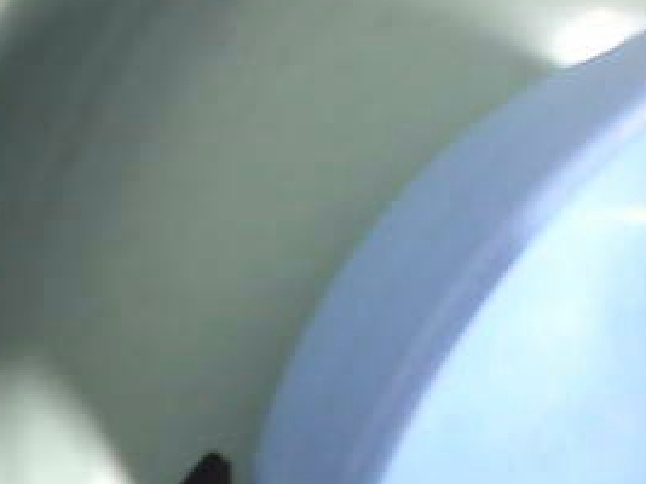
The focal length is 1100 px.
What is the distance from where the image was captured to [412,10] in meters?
0.15

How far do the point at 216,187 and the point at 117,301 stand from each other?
0.02 meters

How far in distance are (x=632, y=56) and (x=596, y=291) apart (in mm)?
67

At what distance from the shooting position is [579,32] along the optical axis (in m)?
0.16

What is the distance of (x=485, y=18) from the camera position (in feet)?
0.51

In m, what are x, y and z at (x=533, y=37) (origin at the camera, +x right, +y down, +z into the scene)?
(0.030, -0.029, 0.158)

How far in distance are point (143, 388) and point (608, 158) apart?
7.7 centimetres

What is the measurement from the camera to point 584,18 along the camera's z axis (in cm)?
16.1

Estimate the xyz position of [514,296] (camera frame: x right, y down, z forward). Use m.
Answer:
(0.028, 0.008, 0.161)

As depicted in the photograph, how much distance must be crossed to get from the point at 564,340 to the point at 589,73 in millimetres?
63

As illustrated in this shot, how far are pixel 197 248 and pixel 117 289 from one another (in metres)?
0.01

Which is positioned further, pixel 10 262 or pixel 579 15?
pixel 579 15

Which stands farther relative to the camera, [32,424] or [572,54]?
[572,54]

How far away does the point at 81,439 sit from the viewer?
0.448 ft

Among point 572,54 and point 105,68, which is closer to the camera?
point 105,68

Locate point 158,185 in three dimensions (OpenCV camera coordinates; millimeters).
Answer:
(-21, -7, 140)

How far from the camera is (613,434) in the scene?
16.9 centimetres

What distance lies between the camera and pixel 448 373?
0.16 m

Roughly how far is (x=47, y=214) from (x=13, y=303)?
12 millimetres

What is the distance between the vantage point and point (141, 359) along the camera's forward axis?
5.60 inches

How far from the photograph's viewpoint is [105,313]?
139 millimetres
